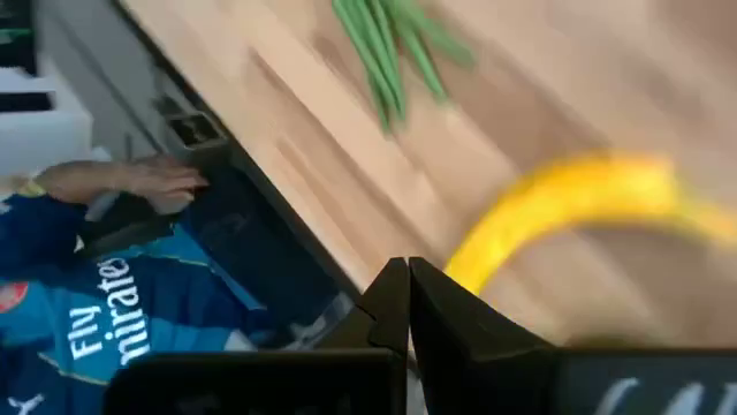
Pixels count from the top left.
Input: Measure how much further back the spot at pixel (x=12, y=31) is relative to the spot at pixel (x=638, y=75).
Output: approx. 0.373 m
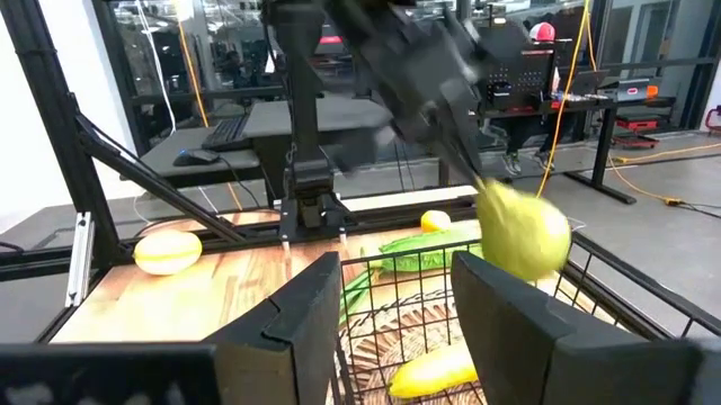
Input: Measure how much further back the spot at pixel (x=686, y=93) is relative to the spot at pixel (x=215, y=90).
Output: approx. 0.650 m
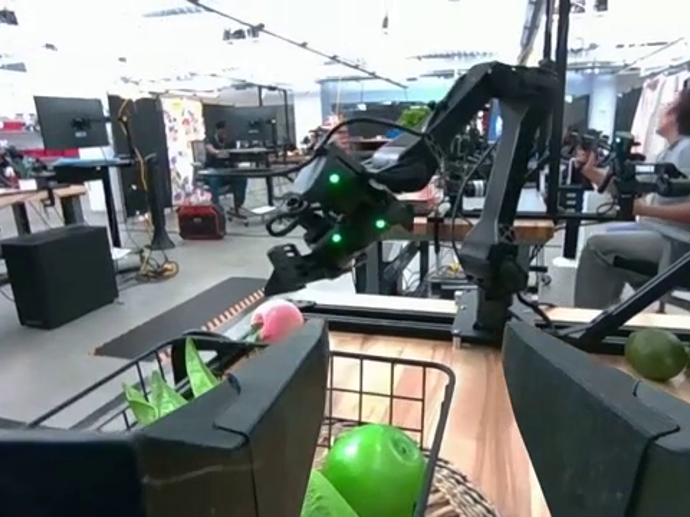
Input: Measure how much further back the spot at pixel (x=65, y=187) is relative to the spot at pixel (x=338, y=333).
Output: approx. 2.918 m
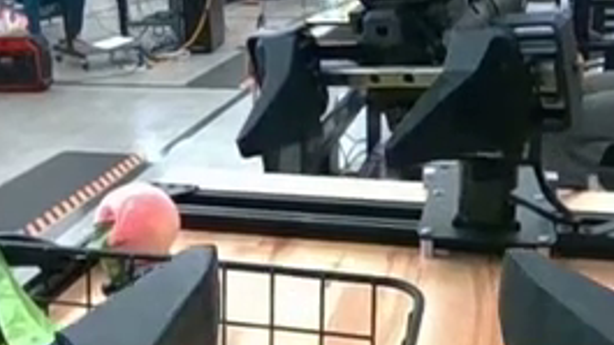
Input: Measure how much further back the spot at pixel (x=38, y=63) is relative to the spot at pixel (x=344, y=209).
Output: approx. 4.496 m
